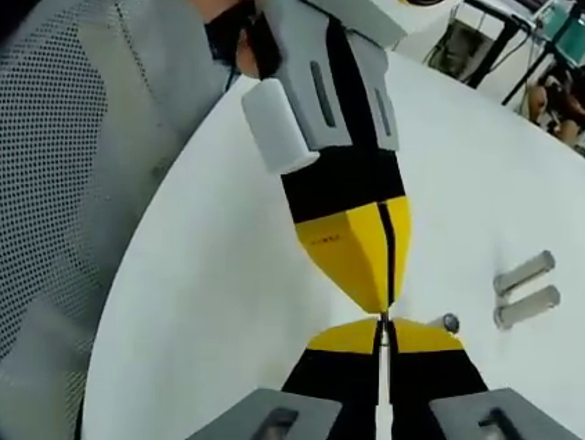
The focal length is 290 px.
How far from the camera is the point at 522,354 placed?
0.624 feet

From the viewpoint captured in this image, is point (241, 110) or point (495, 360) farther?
point (241, 110)

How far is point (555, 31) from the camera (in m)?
0.889

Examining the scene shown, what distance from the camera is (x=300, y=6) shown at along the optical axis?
8.8 cm

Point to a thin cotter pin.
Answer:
[385, 336]

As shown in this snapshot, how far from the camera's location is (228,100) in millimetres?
292

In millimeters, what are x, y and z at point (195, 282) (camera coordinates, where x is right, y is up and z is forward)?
(-69, -44, 194)

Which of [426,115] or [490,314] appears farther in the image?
[426,115]

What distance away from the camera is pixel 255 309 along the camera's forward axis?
19.2 centimetres

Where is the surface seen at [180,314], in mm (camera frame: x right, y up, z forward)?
(-78, -63, 181)

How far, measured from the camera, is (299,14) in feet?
0.290

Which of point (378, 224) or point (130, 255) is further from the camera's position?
point (130, 255)

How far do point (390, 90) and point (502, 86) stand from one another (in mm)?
1843

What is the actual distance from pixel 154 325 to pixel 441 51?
2.459 metres

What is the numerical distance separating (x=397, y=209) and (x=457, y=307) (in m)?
0.154

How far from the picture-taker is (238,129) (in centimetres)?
27.3

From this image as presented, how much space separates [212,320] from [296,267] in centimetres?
7.3

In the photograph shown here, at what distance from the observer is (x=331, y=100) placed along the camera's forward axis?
9.6 cm
